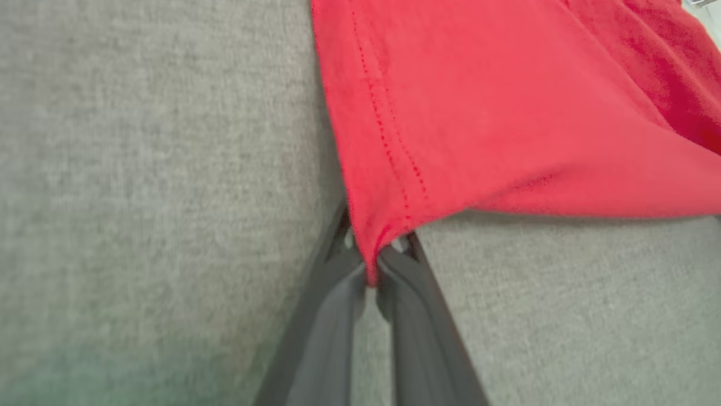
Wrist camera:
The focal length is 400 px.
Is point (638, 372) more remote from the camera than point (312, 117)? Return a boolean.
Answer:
True
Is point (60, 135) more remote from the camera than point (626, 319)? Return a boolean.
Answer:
False
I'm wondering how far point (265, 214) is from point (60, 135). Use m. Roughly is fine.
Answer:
0.04
